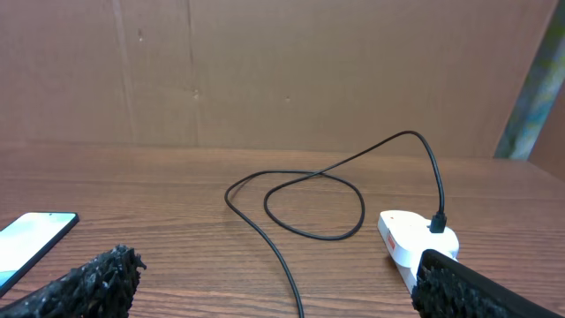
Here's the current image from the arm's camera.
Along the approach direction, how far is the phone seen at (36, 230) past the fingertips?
21.3 cm

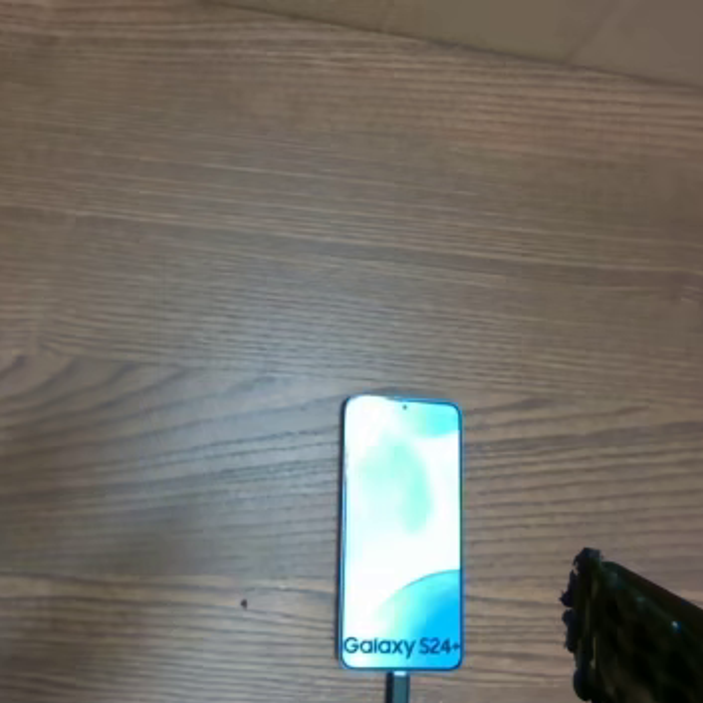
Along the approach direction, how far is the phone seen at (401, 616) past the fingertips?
19.9 cm

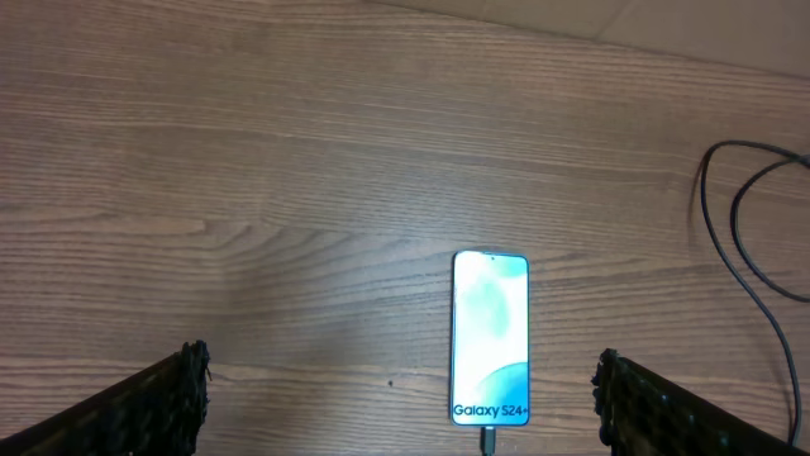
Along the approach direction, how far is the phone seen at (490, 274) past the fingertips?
26.5 cm

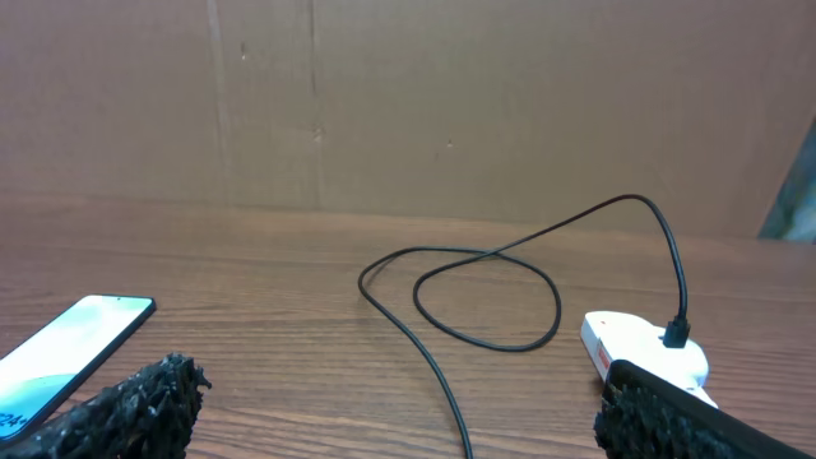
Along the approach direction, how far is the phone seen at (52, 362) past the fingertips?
18.0 cm

